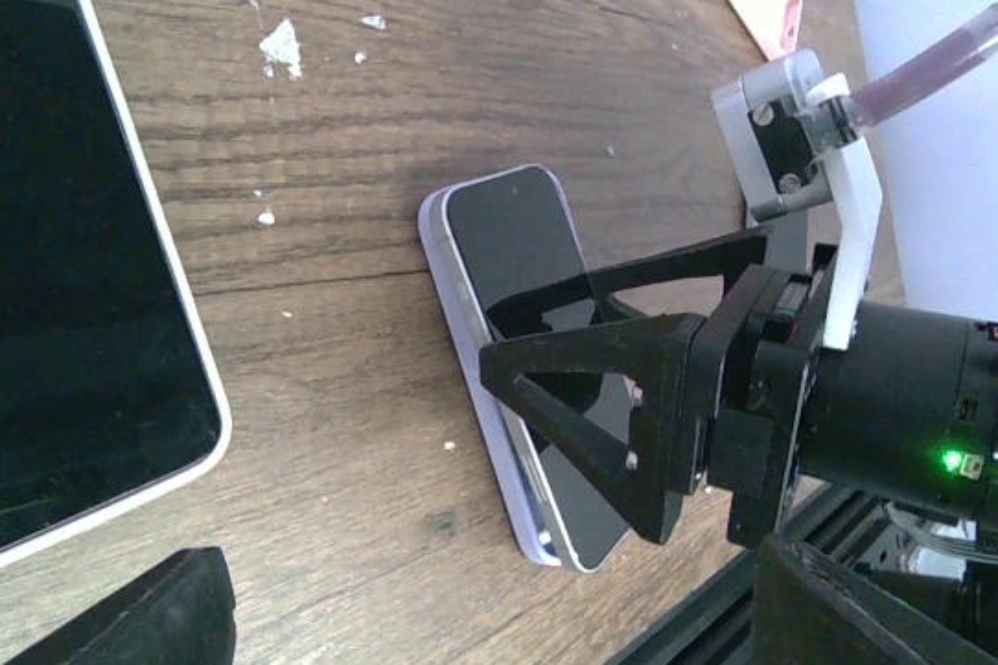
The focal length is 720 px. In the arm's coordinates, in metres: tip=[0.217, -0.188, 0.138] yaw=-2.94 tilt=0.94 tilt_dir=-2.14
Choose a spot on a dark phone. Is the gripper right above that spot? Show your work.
Dark phone: at (52, 387)
Where the gripper would land: (146, 526)
Gap right in the image ≈ -0.028 m
Gap up in the image ≈ 0.033 m
Image right, in the arm's axes = (cos(yaw), sin(yaw)) = (cos(-2.94), sin(-2.94)) = (-0.980, -0.200)
Image up, in the arm's axes = (-sin(yaw), cos(yaw)) = (0.200, -0.980)
Move = gap right · image right + gap up · image up = -0.028 · (-0.980, -0.200) + 0.033 · (0.200, -0.980) = (0.034, -0.027) m
New position = tip + move = (0.217, -0.188) + (0.034, -0.027) = (0.251, -0.215) m
Length of the move = √(0.034² + (-0.027)²) = 0.043 m
Lined up (within 0.02 m)? 0.043 ≥ 0.02, so no
